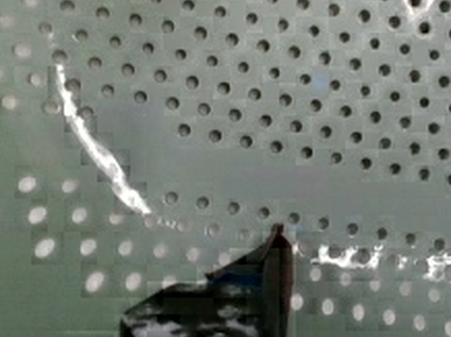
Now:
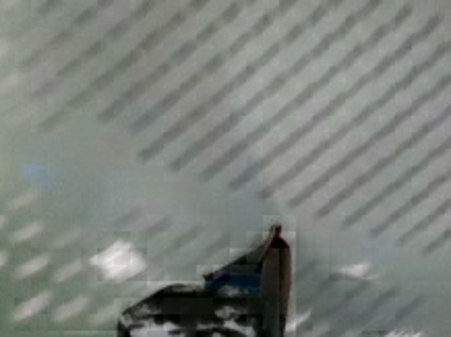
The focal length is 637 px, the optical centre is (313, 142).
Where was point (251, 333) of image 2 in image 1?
on the gripper
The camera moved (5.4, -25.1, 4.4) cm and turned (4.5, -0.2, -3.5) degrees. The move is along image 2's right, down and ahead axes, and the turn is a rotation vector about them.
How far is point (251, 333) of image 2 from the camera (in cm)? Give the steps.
In image 1: it moves with the camera, so can't triangulate
Estimated depth ≈ 10.7 cm
